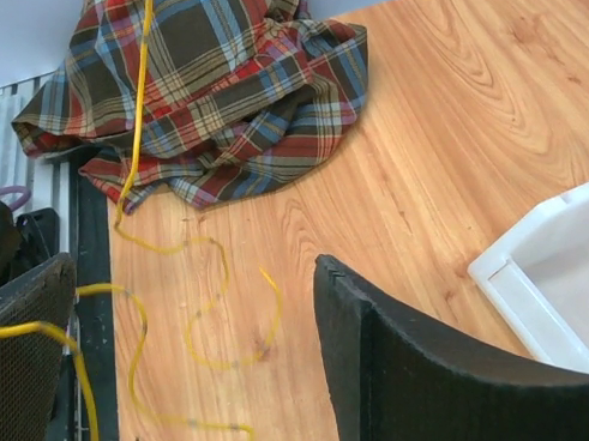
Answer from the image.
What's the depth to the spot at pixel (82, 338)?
41.2 centimeters.

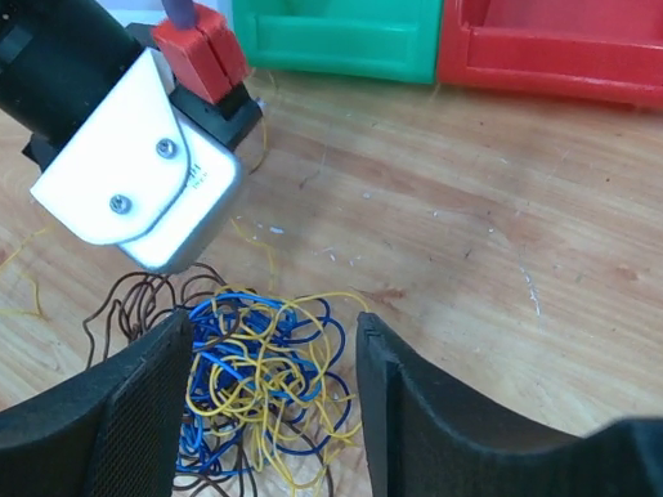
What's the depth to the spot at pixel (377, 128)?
32.7 centimeters.

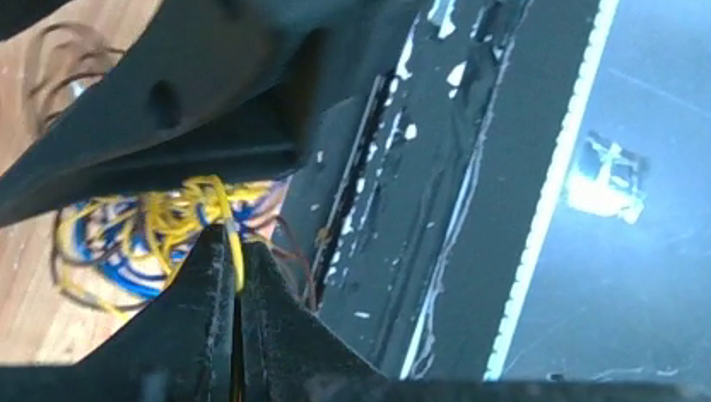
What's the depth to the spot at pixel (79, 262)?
33.9 centimeters.

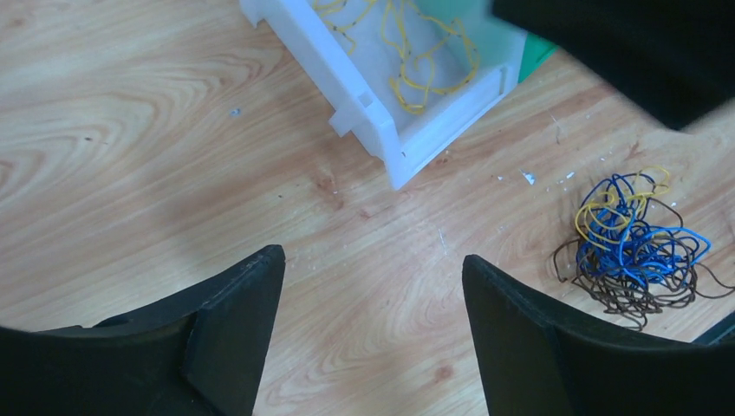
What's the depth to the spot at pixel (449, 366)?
29.6 centimeters.

